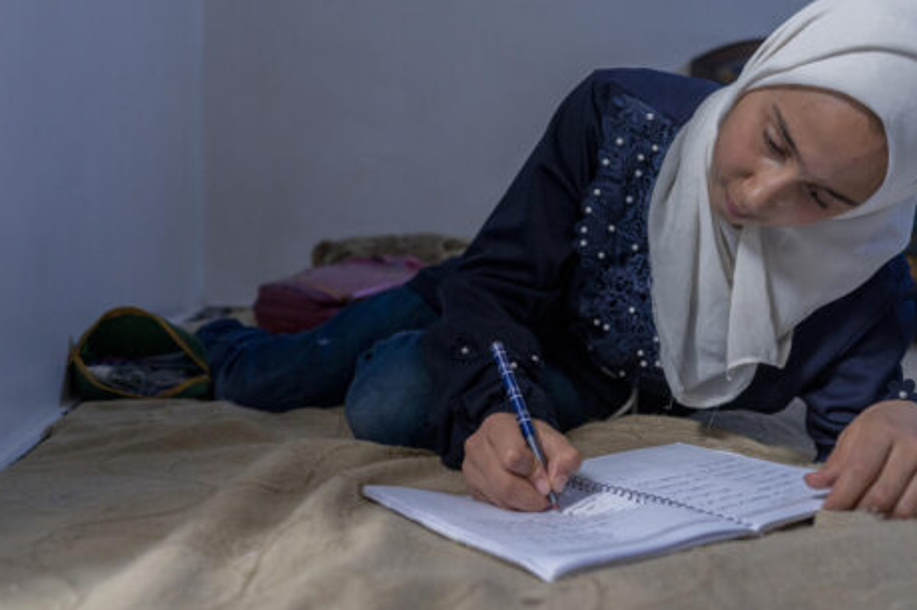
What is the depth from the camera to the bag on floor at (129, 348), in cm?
196.4
